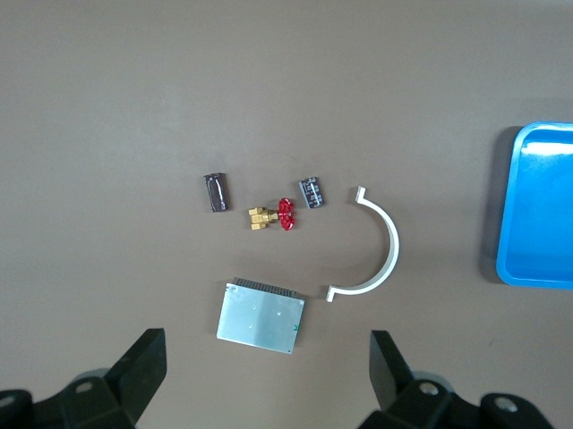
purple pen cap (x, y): Not found
